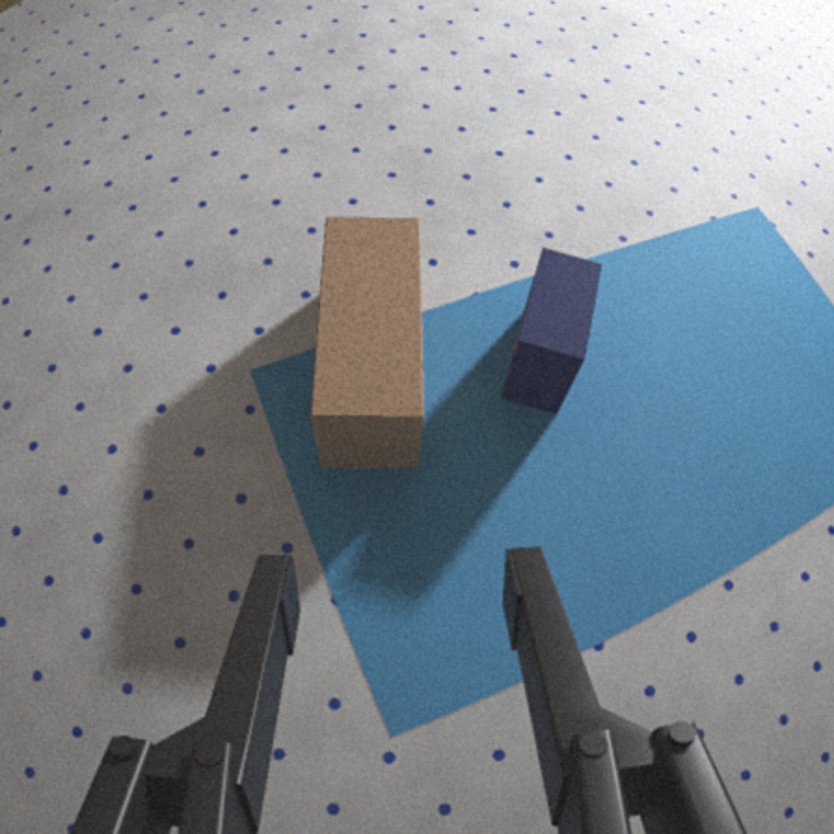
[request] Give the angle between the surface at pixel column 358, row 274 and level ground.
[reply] 0°.
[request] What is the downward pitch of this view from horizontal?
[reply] 64°.
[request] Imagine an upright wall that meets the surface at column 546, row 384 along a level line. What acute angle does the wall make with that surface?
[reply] 0°.
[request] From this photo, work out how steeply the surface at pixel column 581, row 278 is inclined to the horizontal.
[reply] 0°.
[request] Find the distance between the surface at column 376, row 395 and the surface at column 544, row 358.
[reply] 3.5 in.
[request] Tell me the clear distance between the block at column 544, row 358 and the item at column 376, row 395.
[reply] 1.9 in.
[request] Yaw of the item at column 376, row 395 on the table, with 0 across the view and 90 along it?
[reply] 89°.
